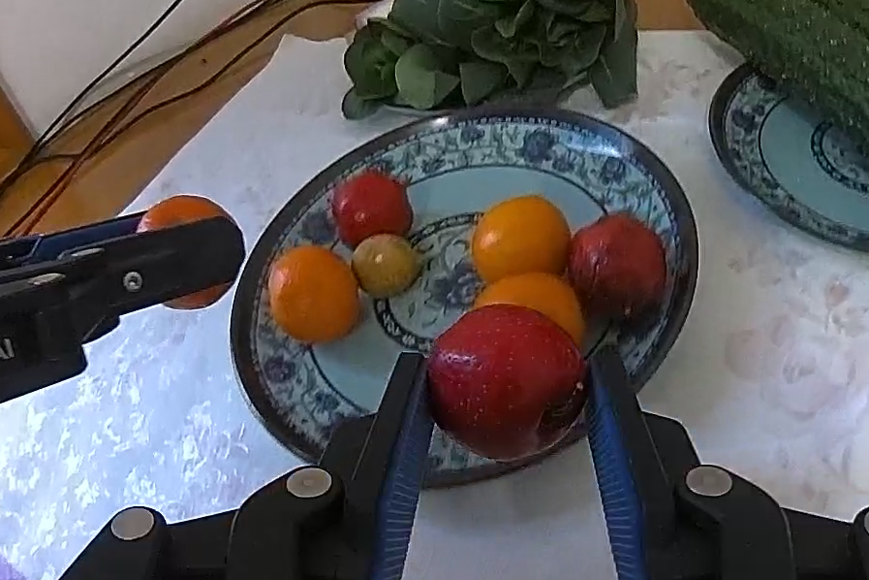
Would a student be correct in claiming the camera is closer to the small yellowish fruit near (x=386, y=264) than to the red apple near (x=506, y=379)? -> no
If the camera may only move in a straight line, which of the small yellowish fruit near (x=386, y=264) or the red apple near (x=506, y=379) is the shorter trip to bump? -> the red apple
